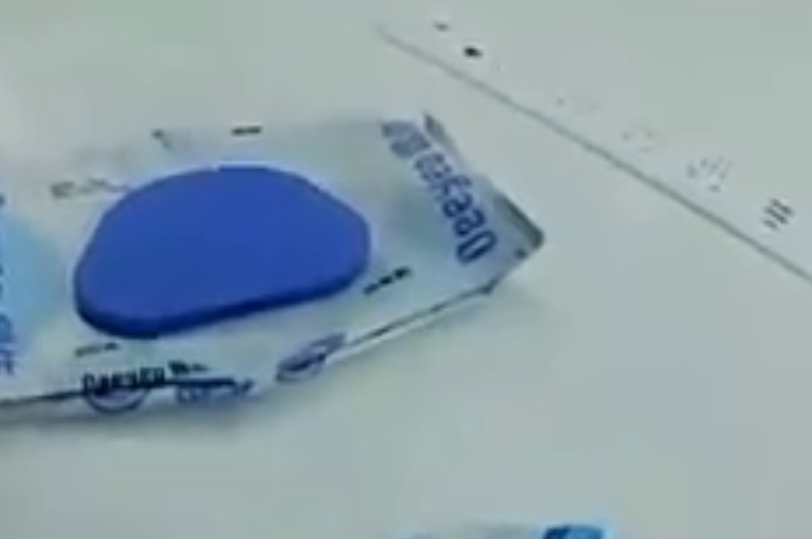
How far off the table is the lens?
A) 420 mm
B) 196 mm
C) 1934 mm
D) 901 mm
B
